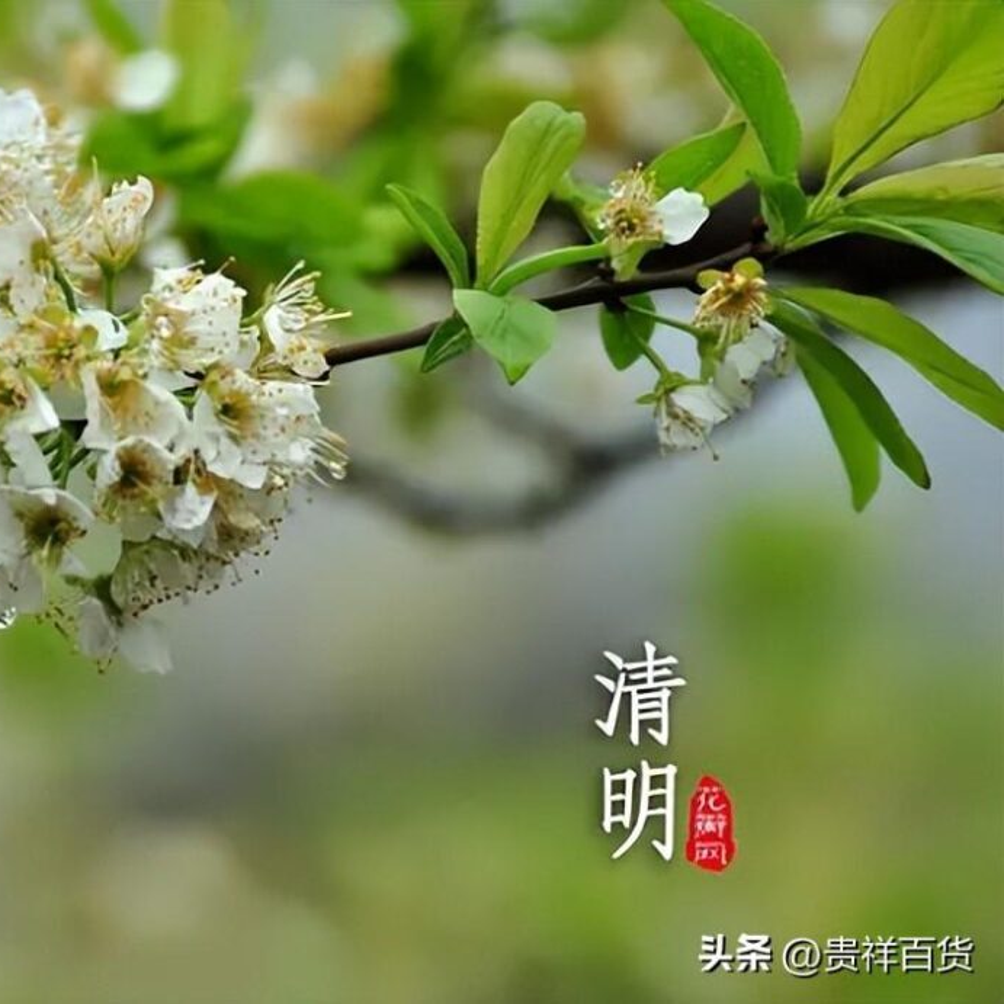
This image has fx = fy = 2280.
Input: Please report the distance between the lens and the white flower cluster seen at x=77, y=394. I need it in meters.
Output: 0.241 meters
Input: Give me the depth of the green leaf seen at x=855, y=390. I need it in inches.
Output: 10.6 inches
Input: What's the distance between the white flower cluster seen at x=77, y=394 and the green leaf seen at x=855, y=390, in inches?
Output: 3.7 inches
